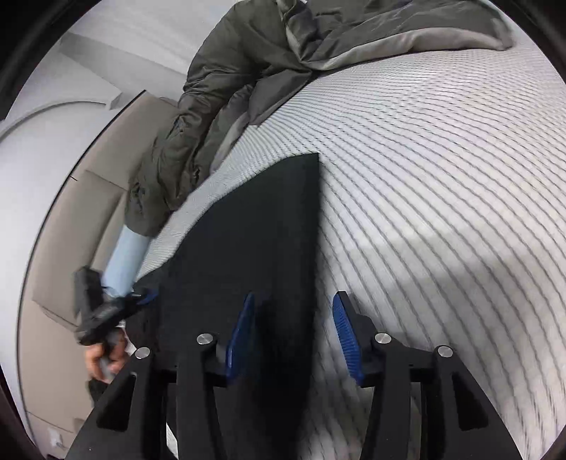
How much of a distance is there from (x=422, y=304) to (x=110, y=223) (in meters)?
1.470

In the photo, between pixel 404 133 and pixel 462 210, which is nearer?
pixel 462 210

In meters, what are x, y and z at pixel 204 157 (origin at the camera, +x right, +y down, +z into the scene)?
(-0.243, -0.238, 0.567)

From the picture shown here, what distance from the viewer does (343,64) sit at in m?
0.317

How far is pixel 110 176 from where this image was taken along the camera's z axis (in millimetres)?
1056

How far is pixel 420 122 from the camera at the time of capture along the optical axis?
0.475 ft

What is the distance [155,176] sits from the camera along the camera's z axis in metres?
0.579

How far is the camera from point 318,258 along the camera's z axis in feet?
0.522

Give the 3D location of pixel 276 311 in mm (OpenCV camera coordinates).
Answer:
(-8, 47, 137)

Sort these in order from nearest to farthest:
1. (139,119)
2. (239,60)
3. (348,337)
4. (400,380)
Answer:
(400,380)
(348,337)
(239,60)
(139,119)

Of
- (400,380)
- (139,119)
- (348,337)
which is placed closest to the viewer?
(400,380)

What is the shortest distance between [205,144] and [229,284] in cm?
53.2

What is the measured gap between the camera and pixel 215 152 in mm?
559

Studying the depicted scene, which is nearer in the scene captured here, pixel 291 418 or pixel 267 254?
pixel 291 418

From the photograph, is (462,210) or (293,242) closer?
(462,210)

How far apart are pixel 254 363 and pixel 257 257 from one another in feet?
0.266

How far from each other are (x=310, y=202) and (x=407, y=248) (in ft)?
0.292

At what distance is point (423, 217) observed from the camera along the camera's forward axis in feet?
0.380

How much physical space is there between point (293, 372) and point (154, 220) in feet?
2.413

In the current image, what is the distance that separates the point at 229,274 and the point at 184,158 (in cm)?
55.6

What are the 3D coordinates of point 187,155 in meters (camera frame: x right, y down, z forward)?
(-0.310, -0.259, 0.577)

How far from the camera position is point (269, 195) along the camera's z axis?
200 millimetres

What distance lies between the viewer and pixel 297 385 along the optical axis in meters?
0.112
